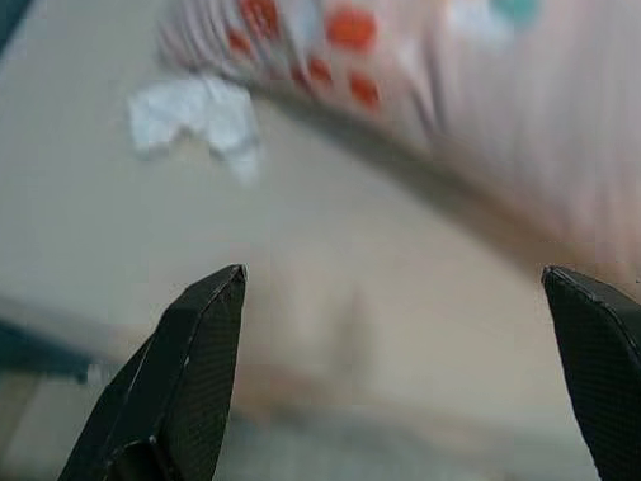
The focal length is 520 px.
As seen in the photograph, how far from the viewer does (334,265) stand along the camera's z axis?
372 millimetres

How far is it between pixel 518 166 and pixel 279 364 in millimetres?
211

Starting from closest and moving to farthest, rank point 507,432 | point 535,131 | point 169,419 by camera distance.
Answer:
point 169,419 < point 535,131 < point 507,432

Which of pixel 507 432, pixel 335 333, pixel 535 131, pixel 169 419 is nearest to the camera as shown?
pixel 169 419

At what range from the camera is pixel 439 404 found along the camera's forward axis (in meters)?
0.319

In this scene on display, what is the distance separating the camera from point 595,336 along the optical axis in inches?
3.50

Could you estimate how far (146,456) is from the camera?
71 millimetres

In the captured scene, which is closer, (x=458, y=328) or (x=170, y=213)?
(x=458, y=328)

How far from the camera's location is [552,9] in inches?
9.14

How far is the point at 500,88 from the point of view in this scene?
0.795ft

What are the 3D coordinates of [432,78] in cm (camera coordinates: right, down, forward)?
(5.9, -8.6, 26.5)

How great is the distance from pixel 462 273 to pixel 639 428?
0.266 metres

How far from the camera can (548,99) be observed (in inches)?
9.00

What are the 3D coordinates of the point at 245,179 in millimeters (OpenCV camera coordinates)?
(-62, -50, 426)

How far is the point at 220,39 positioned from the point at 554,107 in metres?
0.291

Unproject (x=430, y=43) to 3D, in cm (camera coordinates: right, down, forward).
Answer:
(5.8, -10.4, 26.4)

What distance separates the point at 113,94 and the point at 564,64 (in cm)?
44.5

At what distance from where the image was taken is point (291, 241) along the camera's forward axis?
15.37 inches

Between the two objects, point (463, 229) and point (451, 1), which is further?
point (463, 229)

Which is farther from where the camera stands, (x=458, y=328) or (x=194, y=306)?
(x=458, y=328)

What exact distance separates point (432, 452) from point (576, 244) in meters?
0.173

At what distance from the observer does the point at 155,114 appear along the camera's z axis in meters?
0.478

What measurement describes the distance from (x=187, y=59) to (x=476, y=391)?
1.274 feet
